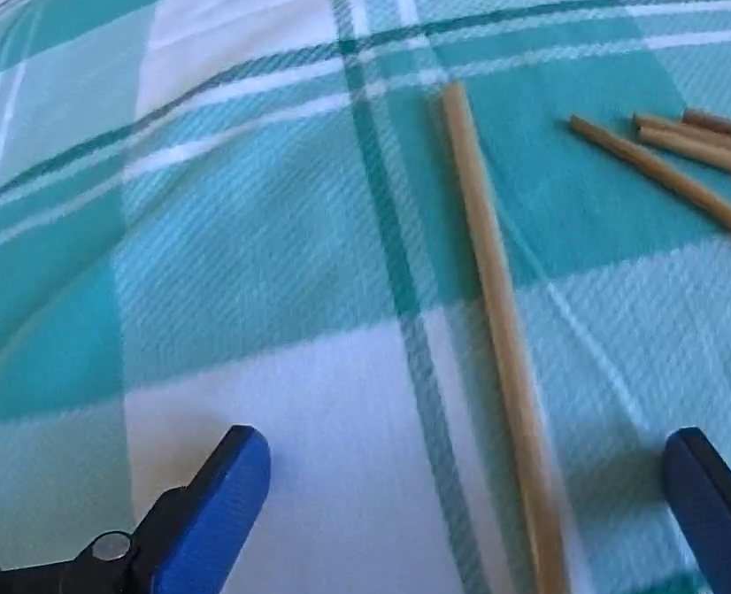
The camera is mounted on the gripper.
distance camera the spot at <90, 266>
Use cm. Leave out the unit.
15.5
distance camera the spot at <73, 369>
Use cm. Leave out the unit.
14.3
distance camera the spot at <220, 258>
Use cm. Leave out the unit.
14.7
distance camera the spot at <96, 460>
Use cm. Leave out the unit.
13.2
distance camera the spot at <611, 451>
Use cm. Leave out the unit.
11.0
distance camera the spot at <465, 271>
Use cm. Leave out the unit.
13.2
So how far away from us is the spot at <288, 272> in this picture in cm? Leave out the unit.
14.1
